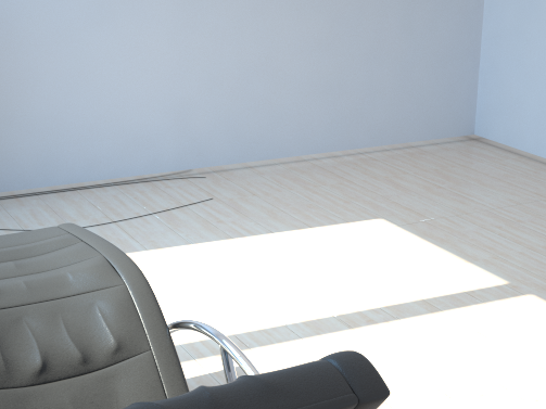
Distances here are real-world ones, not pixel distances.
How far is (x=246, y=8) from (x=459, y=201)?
1.99m

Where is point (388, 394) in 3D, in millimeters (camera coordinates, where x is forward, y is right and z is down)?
(1982, 239, 396)

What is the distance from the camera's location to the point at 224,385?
76.1 inches

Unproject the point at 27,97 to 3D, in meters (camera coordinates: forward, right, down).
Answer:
(6.24, -1.52, -0.66)

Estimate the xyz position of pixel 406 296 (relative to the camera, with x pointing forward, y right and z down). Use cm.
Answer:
(479, 67, 46)

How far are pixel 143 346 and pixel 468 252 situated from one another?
2.81m

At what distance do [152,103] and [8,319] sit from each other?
376cm

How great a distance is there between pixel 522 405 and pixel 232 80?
377 cm

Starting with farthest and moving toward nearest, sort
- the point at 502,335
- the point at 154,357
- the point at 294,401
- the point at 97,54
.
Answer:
the point at 97,54 → the point at 502,335 → the point at 154,357 → the point at 294,401

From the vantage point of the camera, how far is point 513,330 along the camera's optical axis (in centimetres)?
439

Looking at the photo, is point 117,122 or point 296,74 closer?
point 117,122

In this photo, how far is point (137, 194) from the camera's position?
644cm

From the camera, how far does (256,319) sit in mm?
4529

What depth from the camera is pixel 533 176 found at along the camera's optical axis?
22.8ft

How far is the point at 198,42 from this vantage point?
263 inches

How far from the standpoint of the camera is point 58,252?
3.39 metres

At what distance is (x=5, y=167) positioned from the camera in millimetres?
6299

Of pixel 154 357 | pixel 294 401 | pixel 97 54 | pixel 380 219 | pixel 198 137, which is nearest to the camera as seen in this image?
pixel 294 401

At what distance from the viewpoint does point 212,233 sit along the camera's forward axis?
5702mm

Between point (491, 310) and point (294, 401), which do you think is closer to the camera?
point (294, 401)

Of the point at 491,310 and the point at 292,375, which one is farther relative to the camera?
the point at 491,310

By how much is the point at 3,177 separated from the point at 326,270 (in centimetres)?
235

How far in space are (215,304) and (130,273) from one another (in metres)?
1.52
